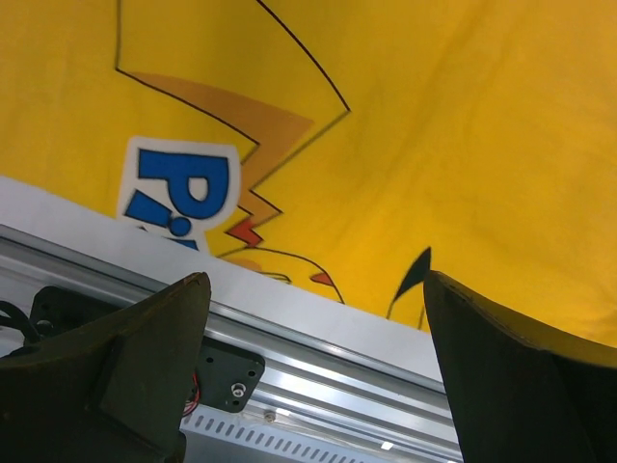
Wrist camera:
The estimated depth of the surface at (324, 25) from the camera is 24 cm.
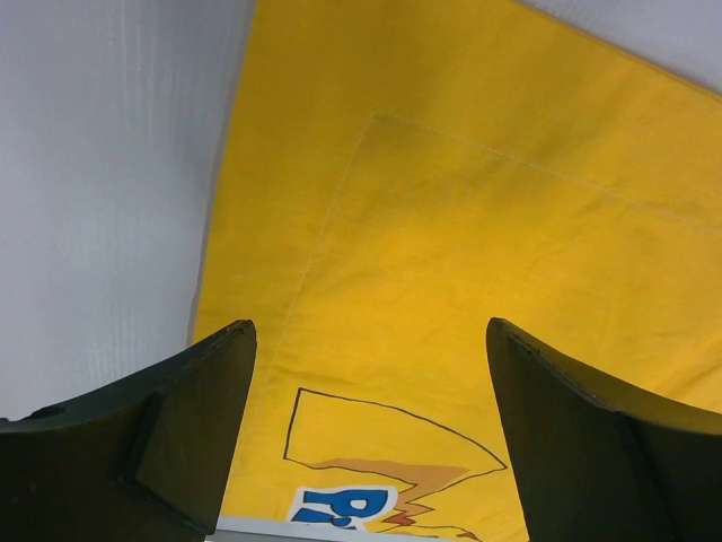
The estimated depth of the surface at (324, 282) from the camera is 20 cm.
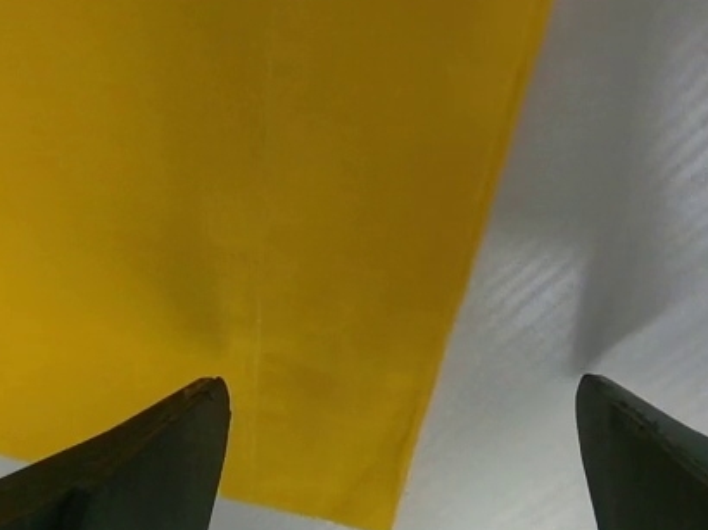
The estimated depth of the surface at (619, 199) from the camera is 13 cm.
